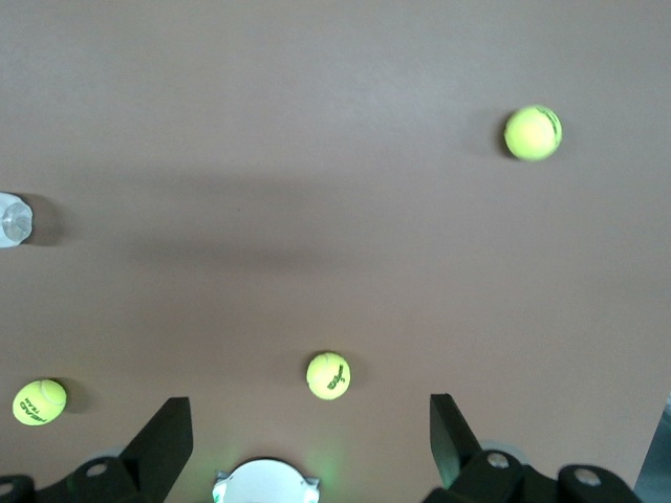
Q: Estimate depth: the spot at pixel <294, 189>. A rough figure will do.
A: The spot at pixel <294, 189> sits about 58 centimetres away.
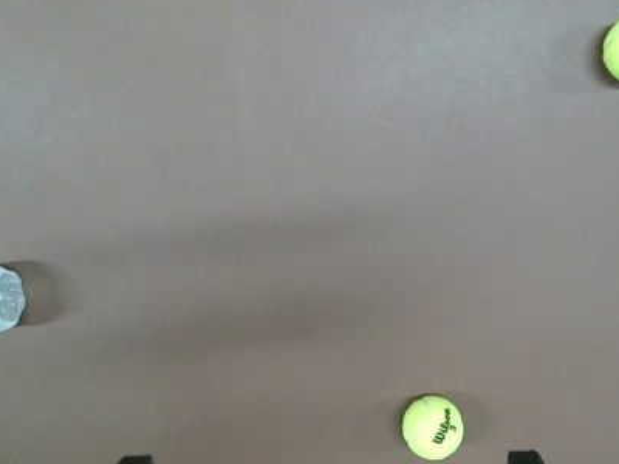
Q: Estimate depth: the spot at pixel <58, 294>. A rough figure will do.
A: The spot at pixel <58, 294> sits about 72 centimetres away.
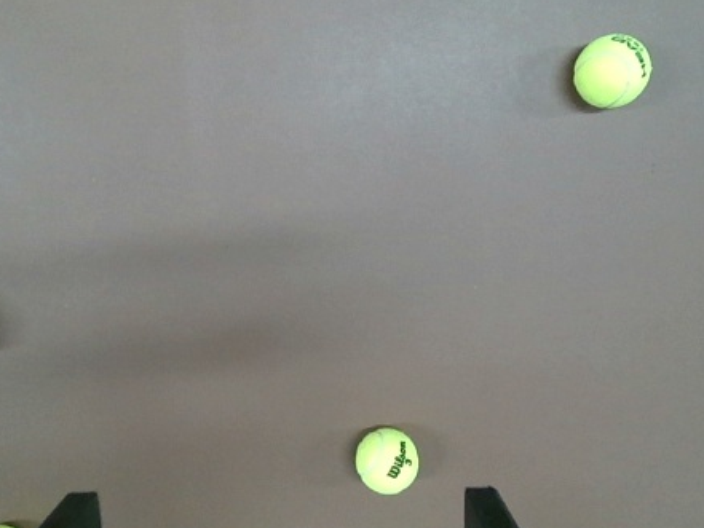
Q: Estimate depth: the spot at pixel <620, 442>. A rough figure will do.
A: The spot at pixel <620, 442> sits about 71 centimetres away.
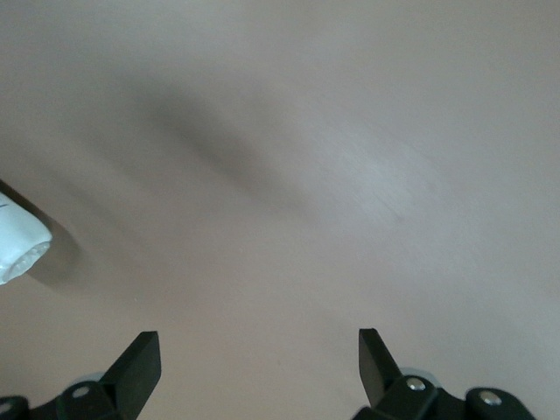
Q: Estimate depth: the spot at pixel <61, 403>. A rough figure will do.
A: The spot at pixel <61, 403> sits about 10 centimetres away.
